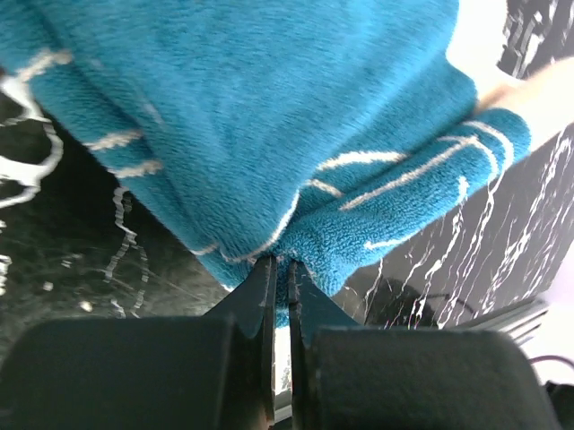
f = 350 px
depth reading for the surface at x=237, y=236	12 cm
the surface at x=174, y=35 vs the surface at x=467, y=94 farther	the surface at x=467, y=94
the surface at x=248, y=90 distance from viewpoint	12 cm
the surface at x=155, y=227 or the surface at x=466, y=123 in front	the surface at x=155, y=227
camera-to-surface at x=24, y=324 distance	3 cm
